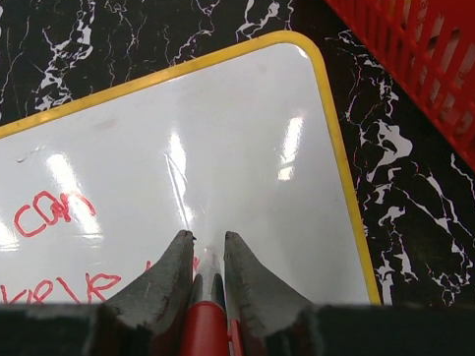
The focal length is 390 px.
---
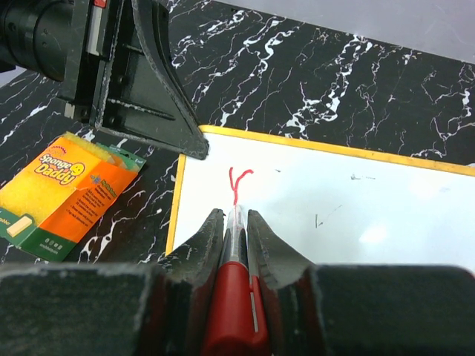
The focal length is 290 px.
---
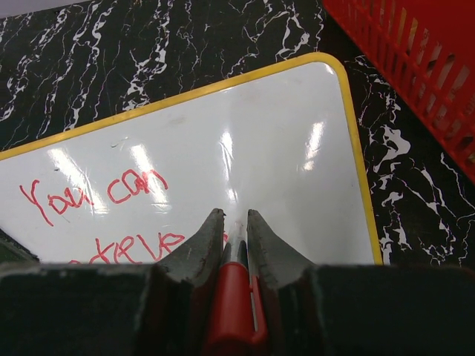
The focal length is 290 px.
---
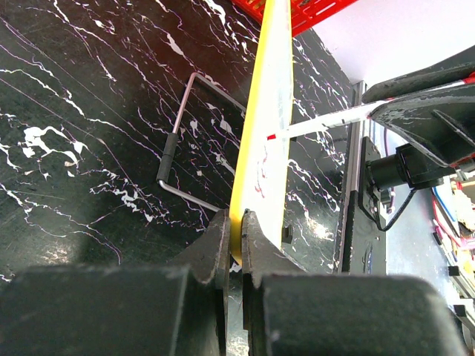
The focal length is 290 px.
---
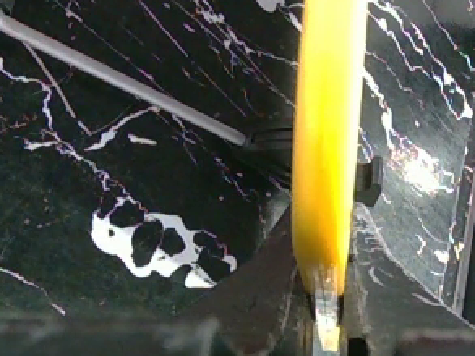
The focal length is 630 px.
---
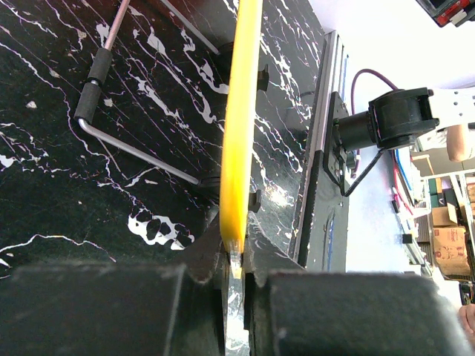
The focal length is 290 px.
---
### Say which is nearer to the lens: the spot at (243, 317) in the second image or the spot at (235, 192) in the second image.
The spot at (243, 317) in the second image

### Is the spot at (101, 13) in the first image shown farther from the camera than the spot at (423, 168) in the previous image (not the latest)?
Yes

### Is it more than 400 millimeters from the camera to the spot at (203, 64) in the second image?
Yes

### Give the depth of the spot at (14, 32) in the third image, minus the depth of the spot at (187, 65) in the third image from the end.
256 millimeters

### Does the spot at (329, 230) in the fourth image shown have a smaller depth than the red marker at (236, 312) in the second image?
No

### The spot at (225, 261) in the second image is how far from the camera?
~96 millimeters

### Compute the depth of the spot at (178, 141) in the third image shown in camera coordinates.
~207 millimeters

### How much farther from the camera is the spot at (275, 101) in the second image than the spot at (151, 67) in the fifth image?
200 millimeters

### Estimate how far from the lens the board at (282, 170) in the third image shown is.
~208 millimeters

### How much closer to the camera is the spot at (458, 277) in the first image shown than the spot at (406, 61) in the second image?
188 millimeters

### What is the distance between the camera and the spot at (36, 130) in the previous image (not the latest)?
~205 millimeters

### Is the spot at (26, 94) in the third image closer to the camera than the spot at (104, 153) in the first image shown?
No

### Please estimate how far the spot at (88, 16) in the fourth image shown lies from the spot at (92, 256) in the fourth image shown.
~220 millimeters

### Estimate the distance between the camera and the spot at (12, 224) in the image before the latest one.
~197 millimeters

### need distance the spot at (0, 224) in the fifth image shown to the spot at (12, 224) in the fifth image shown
~3 millimeters

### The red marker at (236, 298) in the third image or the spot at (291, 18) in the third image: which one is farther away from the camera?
The spot at (291, 18) in the third image

